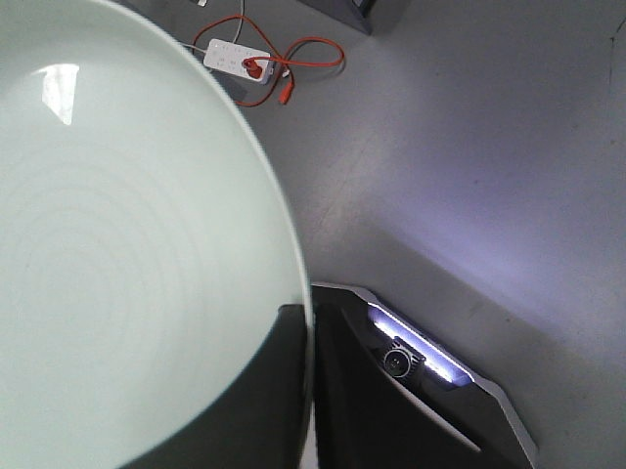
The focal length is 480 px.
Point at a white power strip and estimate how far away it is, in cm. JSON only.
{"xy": [225, 56], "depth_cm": 130.1}
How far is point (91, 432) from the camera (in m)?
0.17
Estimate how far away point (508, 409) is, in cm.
90.2
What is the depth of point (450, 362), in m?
0.94
